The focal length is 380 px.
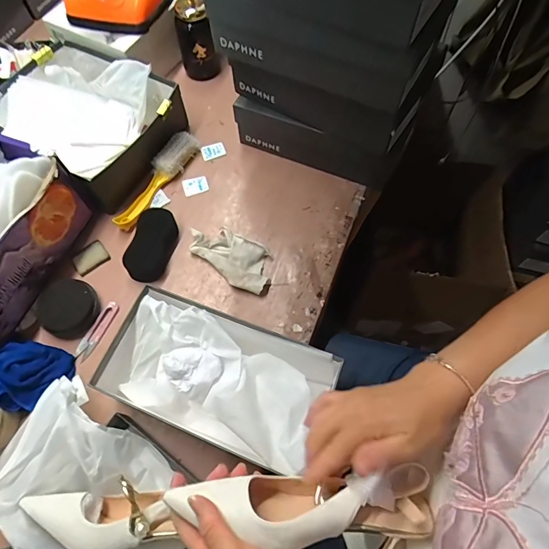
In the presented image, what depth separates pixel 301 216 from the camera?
69.5cm

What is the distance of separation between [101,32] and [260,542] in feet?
2.871

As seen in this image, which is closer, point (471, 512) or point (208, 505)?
point (471, 512)

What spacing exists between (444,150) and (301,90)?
0.639 meters

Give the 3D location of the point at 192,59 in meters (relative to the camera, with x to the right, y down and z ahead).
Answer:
(-0.170, -0.444, 0.797)

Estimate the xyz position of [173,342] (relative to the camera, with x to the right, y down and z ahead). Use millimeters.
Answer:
(-139, 93, 514)

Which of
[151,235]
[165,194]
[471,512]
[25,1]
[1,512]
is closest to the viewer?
[471,512]

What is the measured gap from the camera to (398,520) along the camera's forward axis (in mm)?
330

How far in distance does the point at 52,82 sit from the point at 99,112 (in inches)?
4.08

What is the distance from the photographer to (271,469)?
1.434 feet

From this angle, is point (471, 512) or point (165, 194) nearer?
point (471, 512)

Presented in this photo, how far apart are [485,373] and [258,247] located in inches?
15.17

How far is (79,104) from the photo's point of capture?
28.73 inches

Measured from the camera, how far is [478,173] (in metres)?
1.108

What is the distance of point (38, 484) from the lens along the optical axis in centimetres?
46.0

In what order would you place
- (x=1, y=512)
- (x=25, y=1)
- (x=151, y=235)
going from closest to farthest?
1. (x=1, y=512)
2. (x=151, y=235)
3. (x=25, y=1)

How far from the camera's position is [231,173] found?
73.9cm

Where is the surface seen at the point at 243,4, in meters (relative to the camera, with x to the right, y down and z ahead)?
(-0.041, -0.345, 0.499)

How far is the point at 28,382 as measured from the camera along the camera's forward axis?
53.2cm

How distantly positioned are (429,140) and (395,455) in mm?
906

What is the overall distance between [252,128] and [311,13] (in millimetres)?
255

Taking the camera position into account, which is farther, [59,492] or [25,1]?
[25,1]

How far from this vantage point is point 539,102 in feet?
2.762
